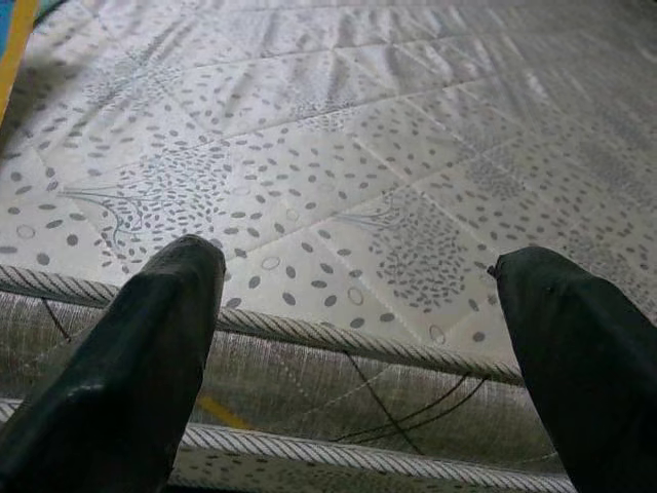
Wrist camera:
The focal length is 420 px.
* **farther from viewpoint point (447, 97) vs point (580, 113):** Point (580, 113)
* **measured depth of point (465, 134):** 15.7 inches
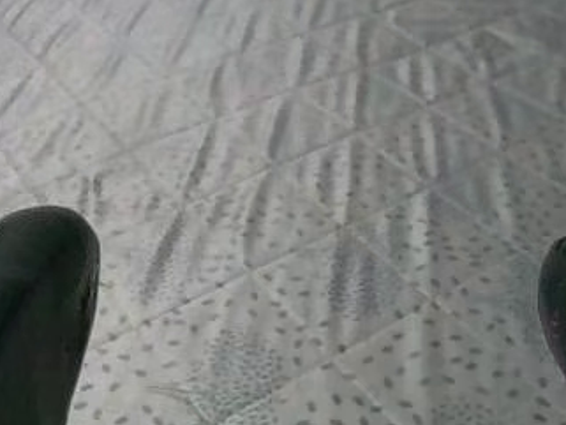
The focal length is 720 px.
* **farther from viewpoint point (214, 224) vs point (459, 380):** Point (214, 224)
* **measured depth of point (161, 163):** 26.3 inches
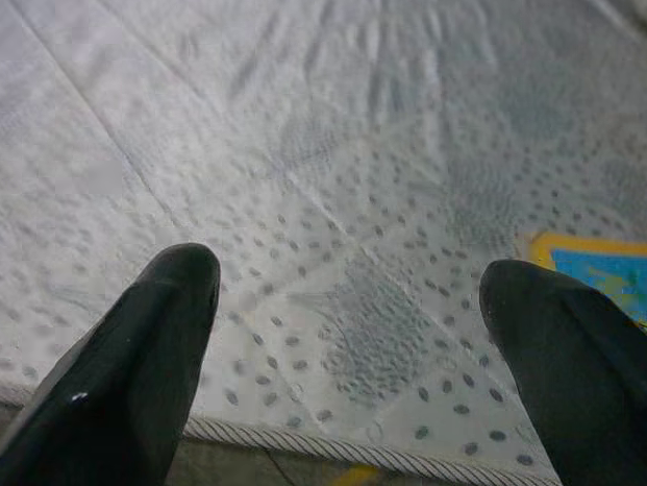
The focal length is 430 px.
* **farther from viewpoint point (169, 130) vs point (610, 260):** Point (169, 130)
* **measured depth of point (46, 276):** 11.6 inches
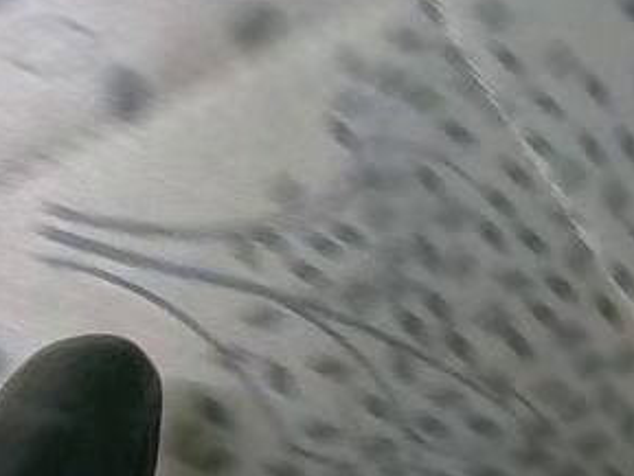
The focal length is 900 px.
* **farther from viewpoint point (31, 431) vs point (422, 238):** Point (422, 238)
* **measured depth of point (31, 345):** 4.7 inches
